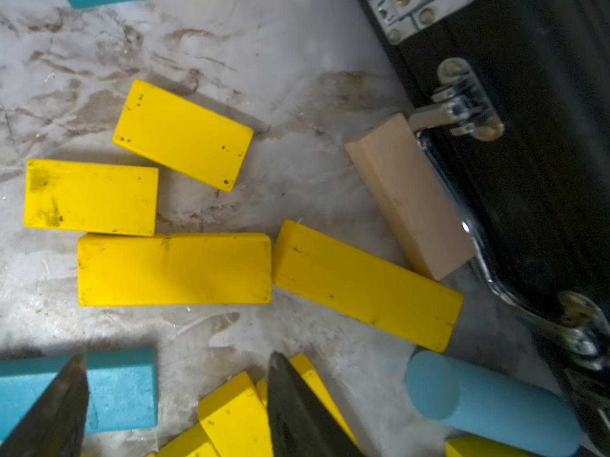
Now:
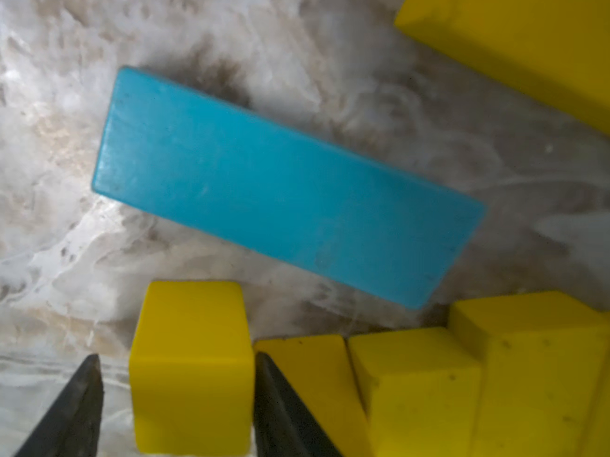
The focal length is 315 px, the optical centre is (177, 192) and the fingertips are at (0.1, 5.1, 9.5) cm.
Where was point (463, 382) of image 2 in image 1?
[205, 455]
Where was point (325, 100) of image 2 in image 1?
[75, 335]
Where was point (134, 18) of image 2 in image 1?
out of view
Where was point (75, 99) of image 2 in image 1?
out of view
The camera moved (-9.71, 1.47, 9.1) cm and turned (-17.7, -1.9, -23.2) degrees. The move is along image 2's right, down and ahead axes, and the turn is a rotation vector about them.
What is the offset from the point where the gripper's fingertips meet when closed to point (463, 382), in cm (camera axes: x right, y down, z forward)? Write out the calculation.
Same point in image 1: (205, 455)
Lens distortion: small
Without the rotation = (205, 455) rotated by (17.7, 1.9, 23.2) degrees = (139, 316)
Parallax in x = 139 - 463 = -324 px
Pixels from centre = 139 - 177 = -38 px
Depth = (focal length * move right - pixels from centre * move ahead) / parallax = (315 * (-9.71) - (-38) * 9.1) / (-324) = (-3058.65 - (-345.8)) / (-324) = -2712.85 / (-324) = 8.4 cm
Right of the camera ~ 7.6 cm
Down from the camera ~ 4.7 cm
Offset = (right, down, depth) - fingertips = (7.6, 4.7, 8.4) - (0.1, 5.1, 9.5) = (7.5, -0.4, -1.1) cm
If I closed now, would that point be between the fingertips? no
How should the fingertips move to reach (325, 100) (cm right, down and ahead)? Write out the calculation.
Same point in image 1: (75, 335)
Lens distortion: small
Without the rotation = (75, 335) rotated by (17.7, 1.9, 23.2) degrees = (67, 186)
Parallax in x = 67 - 325 = -258 px
Pixels from centre = 67 - 177 = -110 px
Depth = (focal length * move right - pixels from centre * move ahead) / parallax = (315 * (-9.71) - (-110) * 9.1) / (-258) = (-3058.65 - (-1001)) / (-258) = -2057.65 / (-258) = 8.0 cm
Right of the camera = (x - centre x) * depth / focal length = (325 - 177) * 8.0 / 315 = 3.8 cm
Down from the camera = (y - centre y) * depth / focal length = (100 - 192) * 8.0 / 315 = -2.3 cm
Offset = (right, down, depth) - fingertips = (3.8, -2.3, 8.0) - (0.1, 5.1, 9.5) = (3.7, -7.4, -1.5) cm
If I closed now, would that point be between the fingertips? no
